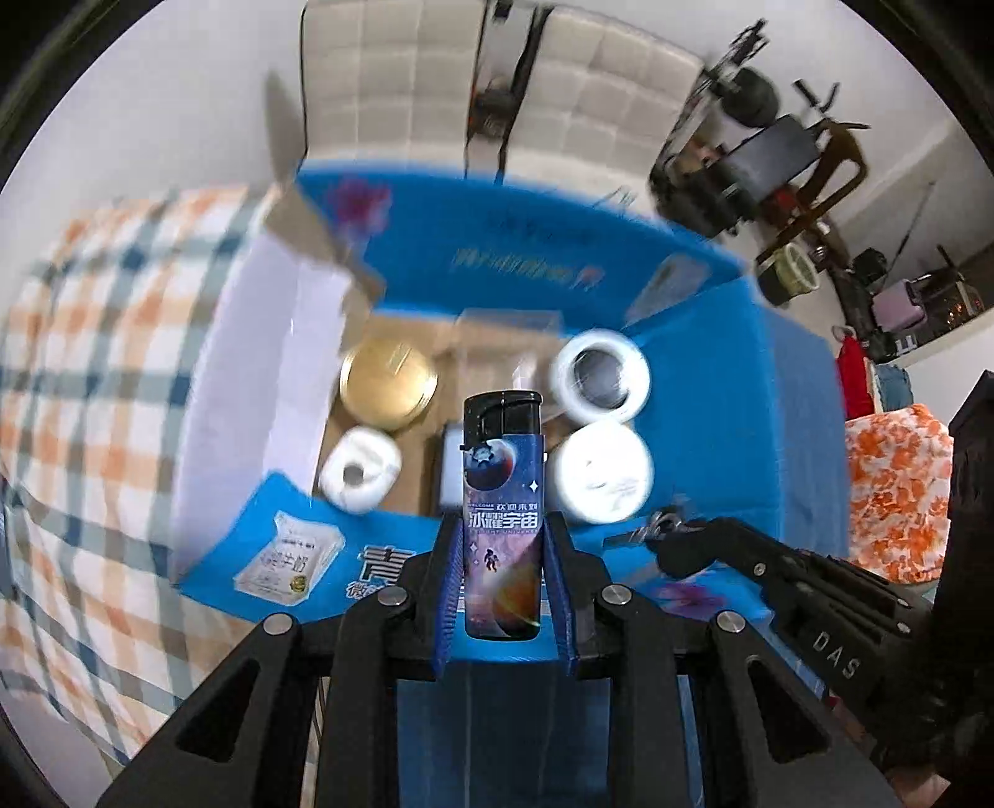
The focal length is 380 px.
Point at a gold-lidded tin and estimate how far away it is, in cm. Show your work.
Position in the image: (388, 383)
Edge pixels: (359, 421), (410, 345)
Apparent size = √((410 − 359)² + (421 − 345)²) = 92 px
Actual size ≈ 6.1 cm
Distance = focal length × actual size ÷ apparent size = 380 × 6.1 ÷ 92 = 25.2 cm
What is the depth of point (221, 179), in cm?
57.5
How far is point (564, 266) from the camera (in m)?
0.252
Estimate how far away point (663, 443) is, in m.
0.277
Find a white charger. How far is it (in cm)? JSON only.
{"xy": [360, 470], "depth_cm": 23.1}
